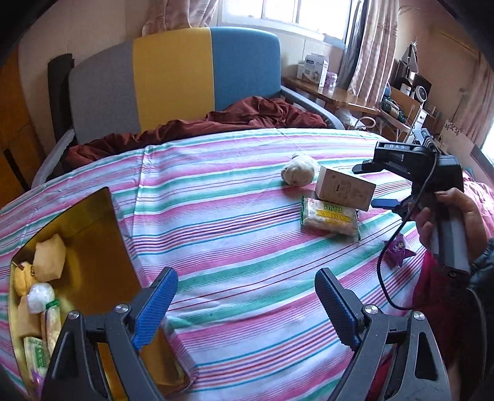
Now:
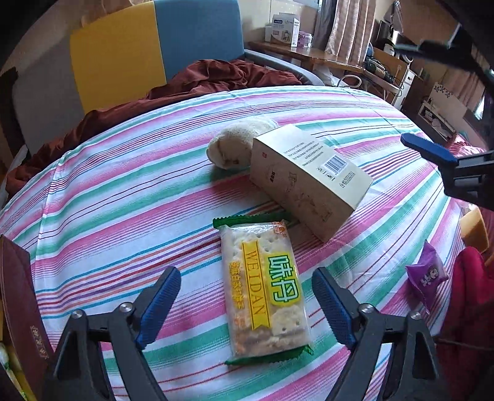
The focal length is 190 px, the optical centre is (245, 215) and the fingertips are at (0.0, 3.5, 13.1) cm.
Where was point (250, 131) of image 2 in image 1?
[306, 162]
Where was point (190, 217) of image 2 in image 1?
[270, 201]
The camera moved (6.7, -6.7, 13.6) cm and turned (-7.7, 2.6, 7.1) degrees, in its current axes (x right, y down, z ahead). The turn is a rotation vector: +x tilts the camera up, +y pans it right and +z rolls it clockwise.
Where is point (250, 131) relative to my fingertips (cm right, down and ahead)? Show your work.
Same point in image 1: (306, 162)
Lens distortion: too large to triangulate
Depth ≈ 16.3 cm
Right of the camera ≈ 0.4 cm
Down from the camera ≈ -7.8 cm
Offset = (right, down, depth) - fingertips = (0.4, -7.8, 16.3) - (0.0, 3.5, 13.1) = (0.4, -11.3, 3.2) cm
If I closed now, would that point be between the fingertips? no
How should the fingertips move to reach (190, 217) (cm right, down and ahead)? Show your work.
Same point in image 1: (270, 201)
Lens distortion: small
Without the rotation = (270, 201) rotated by (7.7, -2.6, -7.1) degrees = (258, 173)
Disparity in x = 258 - 190 = 68 px
Pixels from centre = 258 - 245 = 13 px
Depth = (focal length · move right - pixels from centre · move ahead) / disparity = (190 · 6.7 - 13 · 13.6) / 68 = (1273 - 176.8) / 68 = 1096.2 / 68 = 16.1 cm
Right of the camera ≈ -4.9 cm
Down from the camera ≈ 0.1 cm
Offset = (right, down, depth) - fingertips = (-4.9, 0.1, 16.1) - (0.0, 3.5, 13.1) = (-4.9, -3.4, 3.0) cm
If I closed now, would that point be between the fingertips? no
